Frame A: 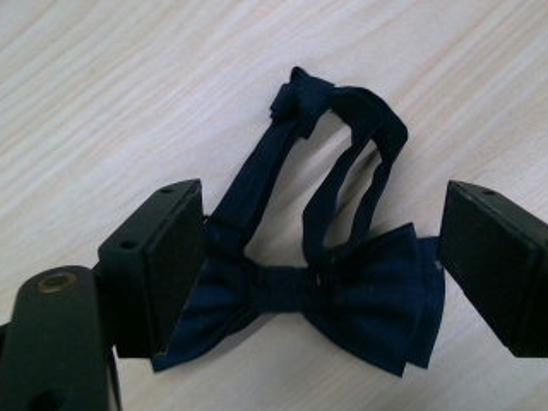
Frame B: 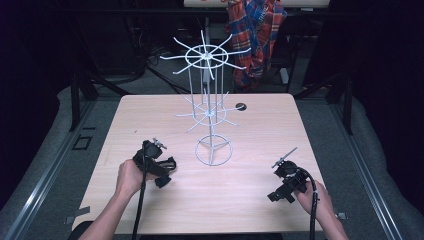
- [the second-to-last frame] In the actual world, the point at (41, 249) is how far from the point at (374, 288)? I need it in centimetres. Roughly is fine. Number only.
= 14
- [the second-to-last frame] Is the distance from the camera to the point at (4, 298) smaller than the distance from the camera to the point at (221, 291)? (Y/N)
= N
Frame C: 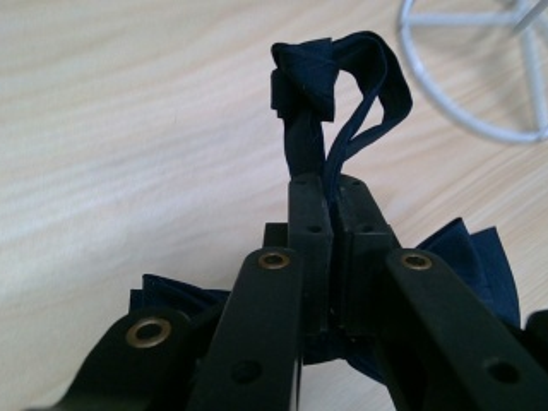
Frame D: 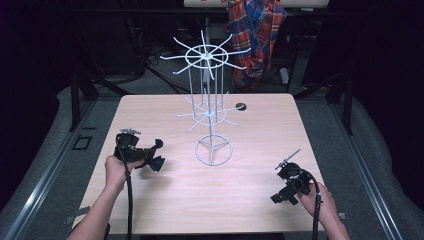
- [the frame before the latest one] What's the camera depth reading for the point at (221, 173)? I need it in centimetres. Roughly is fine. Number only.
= 18
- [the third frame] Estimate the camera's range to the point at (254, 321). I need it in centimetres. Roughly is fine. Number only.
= 6
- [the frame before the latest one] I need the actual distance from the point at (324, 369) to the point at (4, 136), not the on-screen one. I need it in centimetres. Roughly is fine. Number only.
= 17
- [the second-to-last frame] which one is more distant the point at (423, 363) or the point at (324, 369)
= point at (324, 369)
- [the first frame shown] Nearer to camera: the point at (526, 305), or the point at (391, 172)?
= point at (526, 305)
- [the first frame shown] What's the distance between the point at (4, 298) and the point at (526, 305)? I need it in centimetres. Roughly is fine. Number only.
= 19
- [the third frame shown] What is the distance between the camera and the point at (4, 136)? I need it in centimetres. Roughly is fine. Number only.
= 17
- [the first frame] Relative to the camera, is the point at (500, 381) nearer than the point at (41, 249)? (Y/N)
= Y
